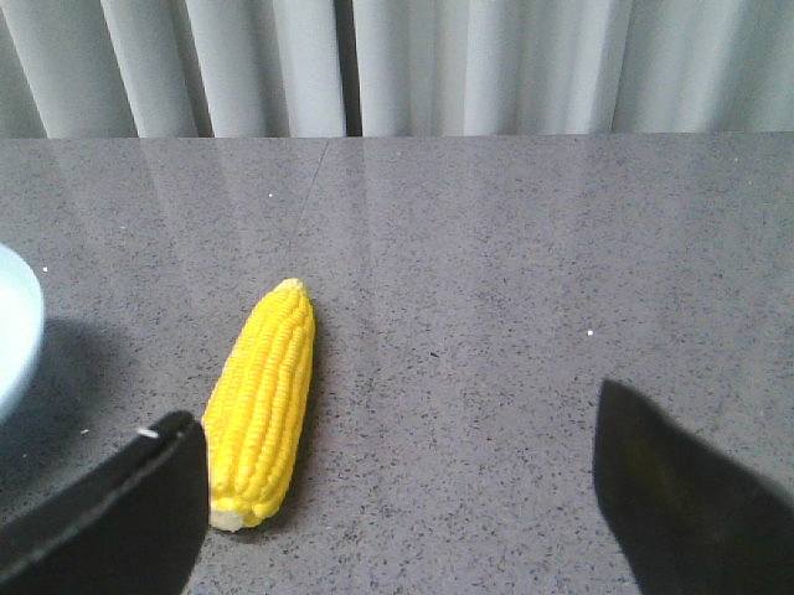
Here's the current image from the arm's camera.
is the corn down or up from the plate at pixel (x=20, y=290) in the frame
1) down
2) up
1)

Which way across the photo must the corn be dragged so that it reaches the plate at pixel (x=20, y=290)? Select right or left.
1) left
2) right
1)

